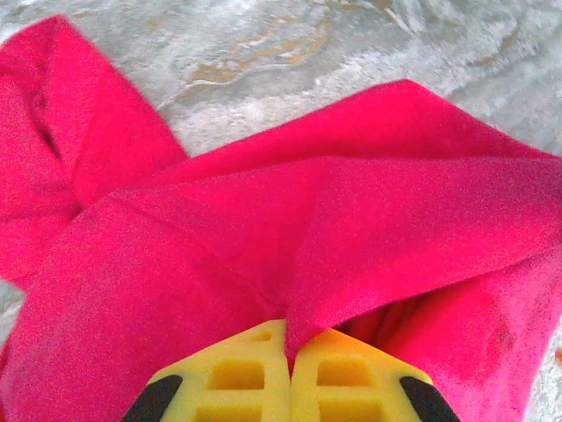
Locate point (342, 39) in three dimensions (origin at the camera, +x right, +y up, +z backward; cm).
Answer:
(3.2, 9.8, -19.4)

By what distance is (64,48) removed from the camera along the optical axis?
164mm

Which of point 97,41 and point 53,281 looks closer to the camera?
point 53,281

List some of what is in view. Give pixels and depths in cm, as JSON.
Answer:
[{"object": "t-shirt", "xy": [370, 211], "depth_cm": 12.6}]

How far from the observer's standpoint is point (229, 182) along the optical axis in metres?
0.149

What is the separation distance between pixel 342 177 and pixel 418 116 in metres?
0.061

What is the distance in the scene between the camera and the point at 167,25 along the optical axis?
189mm

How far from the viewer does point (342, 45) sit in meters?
0.194

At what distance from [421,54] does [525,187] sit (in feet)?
0.364

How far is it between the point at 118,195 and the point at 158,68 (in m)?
0.085

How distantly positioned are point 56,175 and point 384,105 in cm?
16.3

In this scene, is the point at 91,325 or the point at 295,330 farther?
the point at 91,325

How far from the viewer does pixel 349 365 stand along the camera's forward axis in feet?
0.233

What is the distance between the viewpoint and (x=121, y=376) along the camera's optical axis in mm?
124

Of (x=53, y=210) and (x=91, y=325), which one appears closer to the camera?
(x=91, y=325)

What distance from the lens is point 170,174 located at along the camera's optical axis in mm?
160

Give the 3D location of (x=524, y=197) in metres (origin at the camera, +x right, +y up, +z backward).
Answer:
(0.084, 0.005, -0.120)

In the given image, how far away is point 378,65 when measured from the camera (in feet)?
0.640
